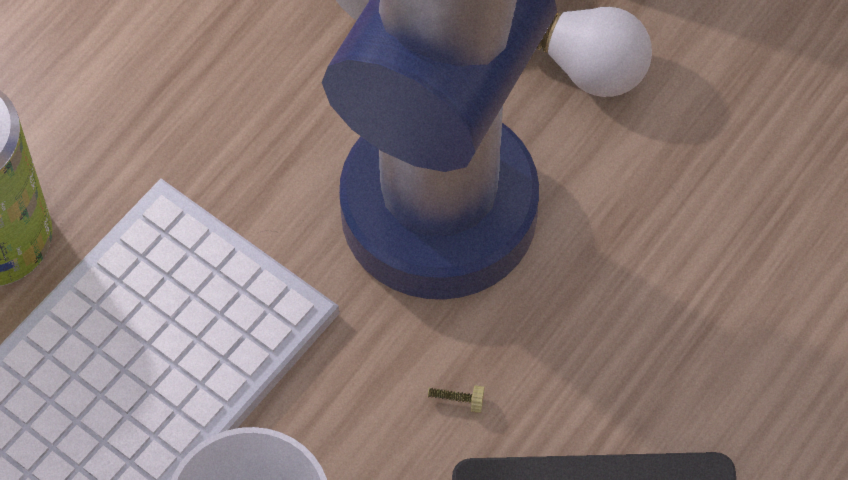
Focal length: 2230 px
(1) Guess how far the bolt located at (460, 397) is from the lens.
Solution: Approximately 1.20 meters.
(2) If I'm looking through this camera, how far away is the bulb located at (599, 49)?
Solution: The camera is 1.26 meters from the bulb located at (599, 49).
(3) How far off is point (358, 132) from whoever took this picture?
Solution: Depth: 1.12 meters.
